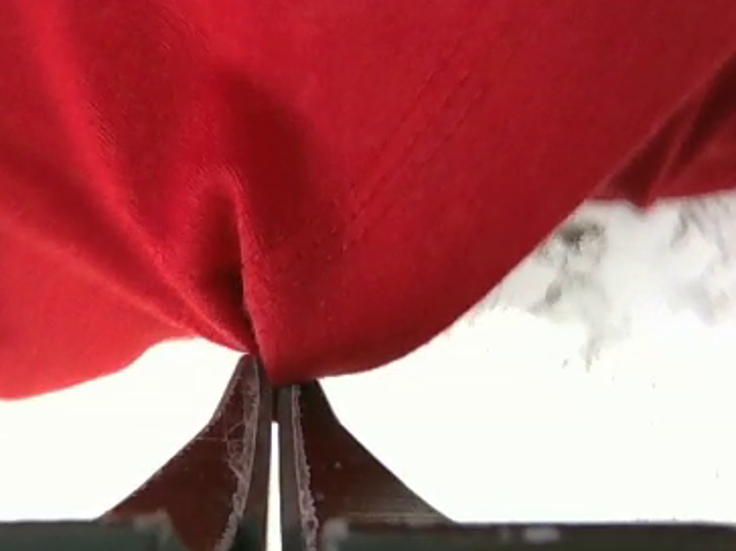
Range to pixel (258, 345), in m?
The depth is 0.128 metres.
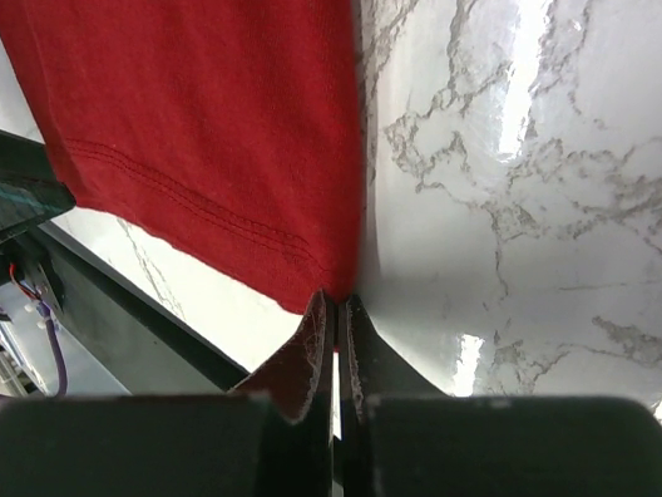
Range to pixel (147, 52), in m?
The depth is 0.151 metres.
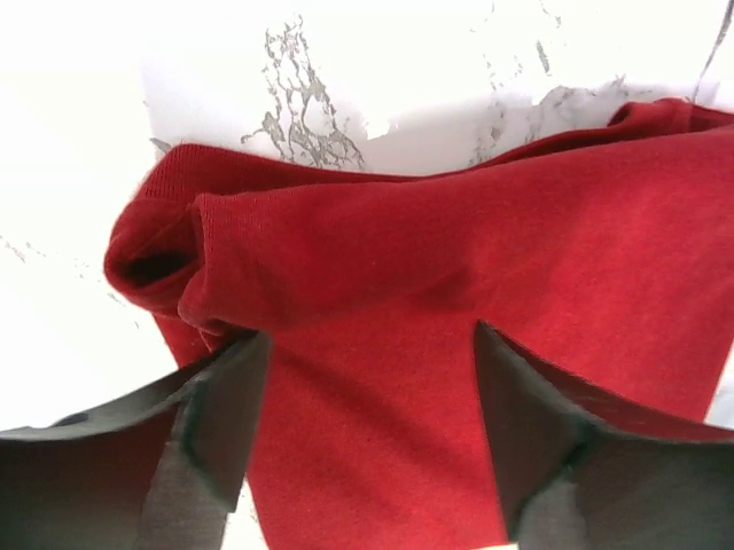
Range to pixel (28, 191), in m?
The depth is 0.128 metres.
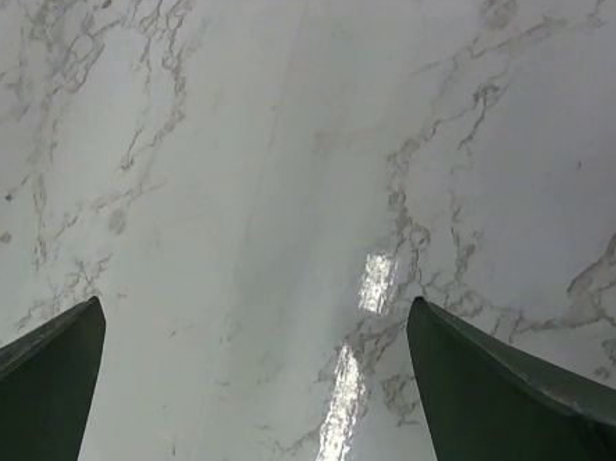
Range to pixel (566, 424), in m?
The depth is 0.077 metres.
